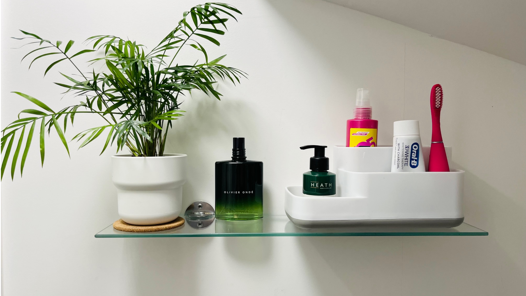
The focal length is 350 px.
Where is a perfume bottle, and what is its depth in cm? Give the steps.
Location: (238, 186)
Opposite edges: (238, 137), (238, 219)
Span in the image = 219 - 137 = 82 px
Physical span ~ 13.6 cm
Distance = focal length * physical span / span in the image = 350 * 13.6 / 82 = 58.0 cm
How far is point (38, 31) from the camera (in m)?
0.632
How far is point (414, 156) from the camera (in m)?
0.535
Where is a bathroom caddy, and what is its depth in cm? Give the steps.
Location: (379, 195)
Opposite edges: (285, 196), (462, 191)
Span in the image = sqrt((462 - 285)**2 + (196 - 191)**2) = 177 px
Physical span ~ 26.6 cm
Distance = focal length * physical span / span in the image = 350 * 26.6 / 177 = 52.6 cm
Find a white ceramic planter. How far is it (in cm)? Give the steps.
Location: (149, 187)
Opposite edges: (117, 199), (185, 174)
Span in the image = sqrt((185 - 117)**2 + (199 - 174)**2) = 72 px
Physical span ~ 11.2 cm
Distance = focal length * physical span / span in the image = 350 * 11.2 / 72 = 54.4 cm
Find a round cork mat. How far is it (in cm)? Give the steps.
Location: (147, 227)
Opposite edges: (114, 227), (184, 223)
Span in the image = sqrt((184 - 114)**2 + (227 - 223)**2) = 70 px
Physical span ~ 11.1 cm
Distance = focal length * physical span / span in the image = 350 * 11.1 / 70 = 55.5 cm
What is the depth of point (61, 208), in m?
0.636
